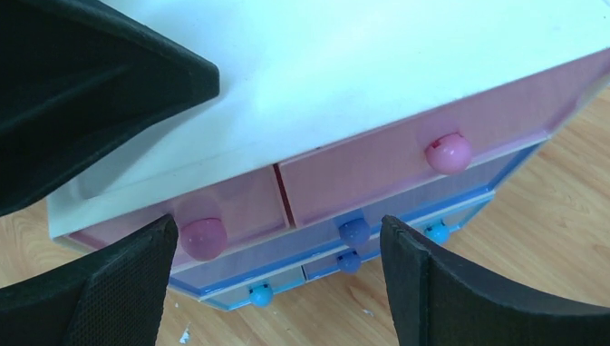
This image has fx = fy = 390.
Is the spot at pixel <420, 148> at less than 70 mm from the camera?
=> No
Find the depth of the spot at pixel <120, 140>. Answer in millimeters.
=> Roughly 118 mm
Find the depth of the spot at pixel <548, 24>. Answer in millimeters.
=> Roughly 148 mm
